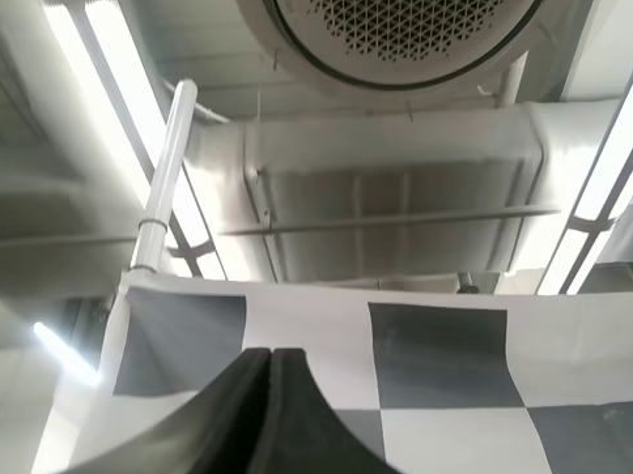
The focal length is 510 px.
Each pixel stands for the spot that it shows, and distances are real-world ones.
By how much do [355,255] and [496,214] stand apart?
60.6cm

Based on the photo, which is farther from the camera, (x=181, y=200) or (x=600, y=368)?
(x=181, y=200)

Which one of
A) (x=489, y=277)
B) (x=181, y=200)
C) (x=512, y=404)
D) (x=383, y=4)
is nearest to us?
(x=512, y=404)

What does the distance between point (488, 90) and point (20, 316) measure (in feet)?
7.75

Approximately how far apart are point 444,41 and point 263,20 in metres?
0.49

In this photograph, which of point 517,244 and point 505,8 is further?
point 517,244

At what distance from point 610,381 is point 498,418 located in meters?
0.13

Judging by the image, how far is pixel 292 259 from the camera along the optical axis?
7.125 ft

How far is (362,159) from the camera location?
73.49 inches

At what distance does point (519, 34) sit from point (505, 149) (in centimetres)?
54.3

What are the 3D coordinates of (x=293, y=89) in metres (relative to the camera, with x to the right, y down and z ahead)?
(-0.089, -0.584, 2.014)

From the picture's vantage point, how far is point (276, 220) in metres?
2.01

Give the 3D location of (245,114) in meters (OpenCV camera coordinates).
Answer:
(-0.290, -0.503, 2.092)

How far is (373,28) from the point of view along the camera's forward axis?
1.35 m

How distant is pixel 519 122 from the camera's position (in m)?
1.98

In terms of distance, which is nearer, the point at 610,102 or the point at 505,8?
the point at 505,8

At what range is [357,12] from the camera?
4.304 ft

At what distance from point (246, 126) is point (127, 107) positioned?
0.56 metres

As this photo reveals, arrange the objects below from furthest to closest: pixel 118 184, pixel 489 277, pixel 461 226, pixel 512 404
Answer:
pixel 489 277, pixel 461 226, pixel 118 184, pixel 512 404

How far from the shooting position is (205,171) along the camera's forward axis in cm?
183.4

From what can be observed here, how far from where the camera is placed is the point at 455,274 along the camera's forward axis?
2.38 meters

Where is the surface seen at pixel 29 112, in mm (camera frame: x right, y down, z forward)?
(-1092, -473, 1951)

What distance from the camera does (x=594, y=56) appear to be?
1.95 meters
